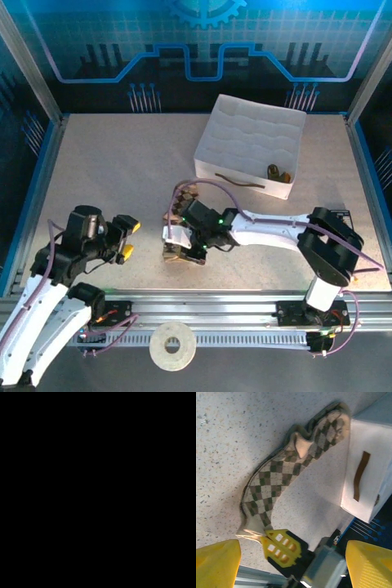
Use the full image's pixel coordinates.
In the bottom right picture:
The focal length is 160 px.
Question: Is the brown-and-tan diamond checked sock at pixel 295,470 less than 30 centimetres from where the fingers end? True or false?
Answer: true

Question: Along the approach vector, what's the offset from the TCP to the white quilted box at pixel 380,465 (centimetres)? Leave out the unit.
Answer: 28.8

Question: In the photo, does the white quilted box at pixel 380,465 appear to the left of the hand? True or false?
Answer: false

